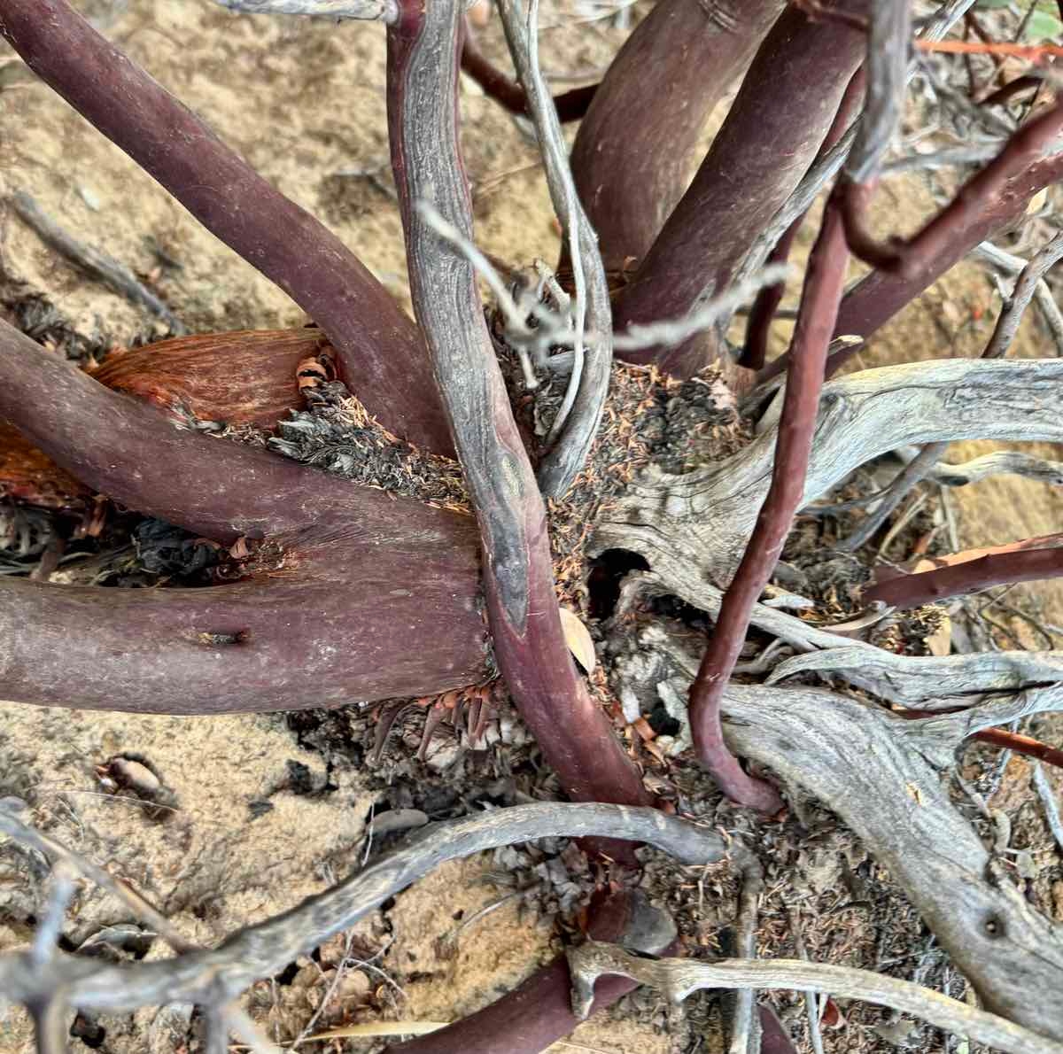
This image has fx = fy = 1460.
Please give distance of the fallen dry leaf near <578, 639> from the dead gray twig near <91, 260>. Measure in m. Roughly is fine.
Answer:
It's about 0.34 meters.
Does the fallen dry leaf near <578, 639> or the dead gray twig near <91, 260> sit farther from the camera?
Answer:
Probably the dead gray twig.
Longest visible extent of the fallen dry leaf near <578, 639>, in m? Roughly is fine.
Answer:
0.03 meters, roughly.
